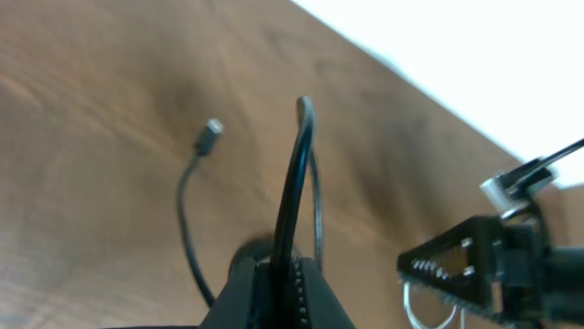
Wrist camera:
What depth does the camera see the spot at pixel x=195, y=43 at?
approximately 0.459 m
quick q: the spot at pixel x=133, y=139 under 0.8 m from the cam? Answer yes or no.
yes
Is the spot at pixel x=410, y=12 nearer to the point the photo was taken from than the spot at pixel x=375, y=321? Answer yes or no.
no
